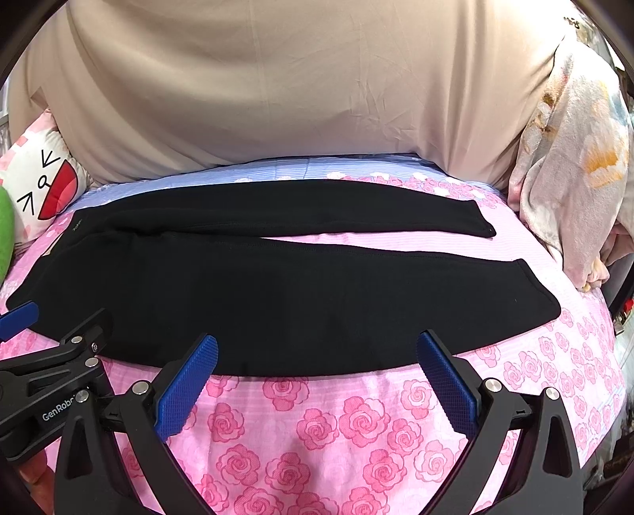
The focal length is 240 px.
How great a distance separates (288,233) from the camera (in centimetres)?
31.6

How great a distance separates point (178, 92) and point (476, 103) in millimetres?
618

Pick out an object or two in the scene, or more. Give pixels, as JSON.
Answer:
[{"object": "floral blanket", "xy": [575, 166]}]

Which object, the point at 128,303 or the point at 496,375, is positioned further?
the point at 128,303

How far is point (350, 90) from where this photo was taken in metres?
0.370

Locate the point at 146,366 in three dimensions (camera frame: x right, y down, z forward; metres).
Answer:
(-0.158, 0.093, 0.172)

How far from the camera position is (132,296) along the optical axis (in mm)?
226

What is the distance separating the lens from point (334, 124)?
43.0 cm

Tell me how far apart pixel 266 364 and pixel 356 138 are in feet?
1.534

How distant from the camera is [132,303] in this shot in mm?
219

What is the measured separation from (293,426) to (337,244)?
21.6cm

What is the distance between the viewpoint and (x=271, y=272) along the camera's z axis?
0.873 ft

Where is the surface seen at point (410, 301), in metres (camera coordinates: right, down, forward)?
(0.096, 0.038, 0.242)

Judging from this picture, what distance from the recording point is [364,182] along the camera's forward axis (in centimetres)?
42.0

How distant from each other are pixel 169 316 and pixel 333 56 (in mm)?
468

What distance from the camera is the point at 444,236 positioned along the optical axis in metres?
0.340

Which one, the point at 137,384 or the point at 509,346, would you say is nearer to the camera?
the point at 137,384

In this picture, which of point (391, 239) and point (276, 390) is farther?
point (391, 239)
